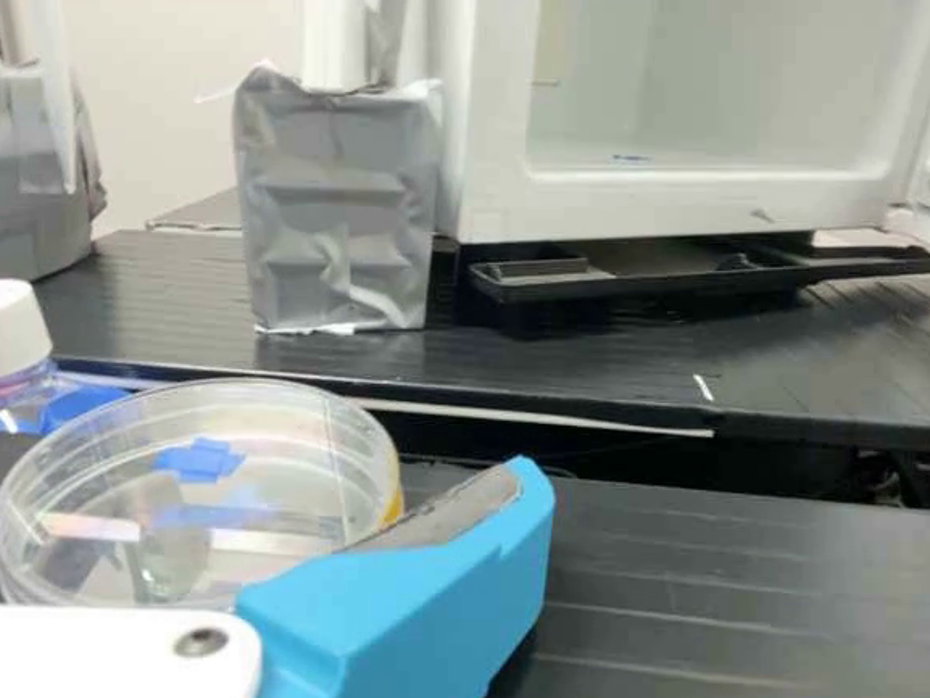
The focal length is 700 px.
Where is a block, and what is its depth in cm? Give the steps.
Location: (337, 211)
Edge pixels: (332, 332), (337, 92)
Size in the image = √((337 - 332)² + (332 - 92)²) = 240 px
Actual size ≈ 11.3 cm
Depth = focal length × actual size / size in the image = 700 × 11.3 / 240 = 33.0 cm
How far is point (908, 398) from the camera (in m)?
0.298
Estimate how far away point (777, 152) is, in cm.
52.2
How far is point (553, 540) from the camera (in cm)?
18.3
